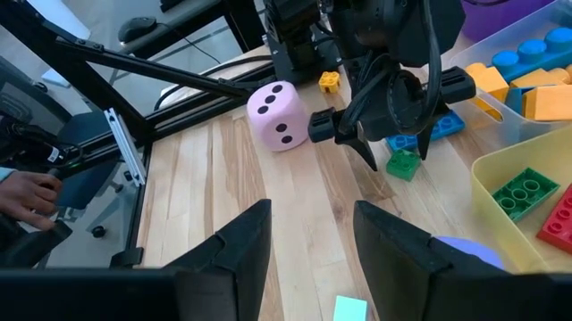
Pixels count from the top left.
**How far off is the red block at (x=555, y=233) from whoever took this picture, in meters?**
0.272 meters

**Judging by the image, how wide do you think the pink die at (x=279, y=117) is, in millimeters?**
83 millimeters

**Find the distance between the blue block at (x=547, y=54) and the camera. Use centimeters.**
35.1 centimeters

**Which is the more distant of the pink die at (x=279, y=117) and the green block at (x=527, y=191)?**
the pink die

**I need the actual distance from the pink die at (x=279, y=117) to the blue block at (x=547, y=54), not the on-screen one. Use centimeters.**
34.1 centimeters

